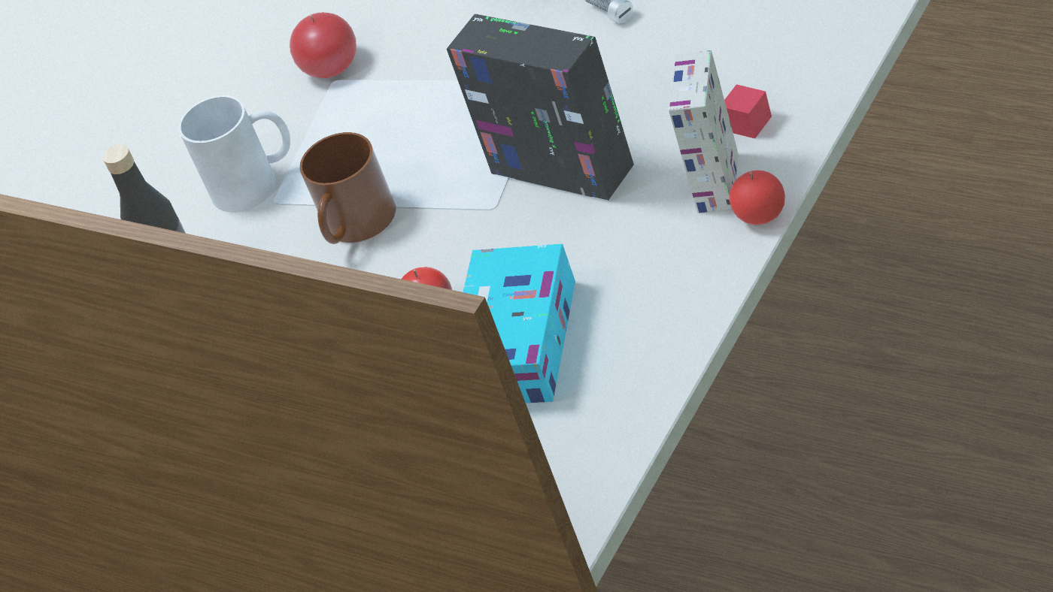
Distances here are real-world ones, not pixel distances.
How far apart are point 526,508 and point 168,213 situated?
64.4 centimetres

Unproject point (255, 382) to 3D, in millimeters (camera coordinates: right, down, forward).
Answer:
(-261, 84, 2299)

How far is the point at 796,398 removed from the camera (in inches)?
143.34

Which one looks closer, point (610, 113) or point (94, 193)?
point (610, 113)

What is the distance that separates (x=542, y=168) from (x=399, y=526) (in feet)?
1.699

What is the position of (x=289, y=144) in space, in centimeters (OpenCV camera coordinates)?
(-28.1, -18.0, 283.7)

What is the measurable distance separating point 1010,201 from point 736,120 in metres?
1.247

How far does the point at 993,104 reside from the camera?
3982 millimetres

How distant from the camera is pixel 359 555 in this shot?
246.8 centimetres

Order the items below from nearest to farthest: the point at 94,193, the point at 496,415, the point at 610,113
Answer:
the point at 496,415 → the point at 610,113 → the point at 94,193

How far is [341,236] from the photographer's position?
271.9cm

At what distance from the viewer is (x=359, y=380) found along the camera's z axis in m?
2.200

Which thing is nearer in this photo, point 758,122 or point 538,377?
point 538,377

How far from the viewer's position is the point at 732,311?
8.263ft

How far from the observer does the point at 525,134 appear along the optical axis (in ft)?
8.767

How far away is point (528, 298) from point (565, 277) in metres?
0.069

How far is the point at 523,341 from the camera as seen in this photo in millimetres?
2479
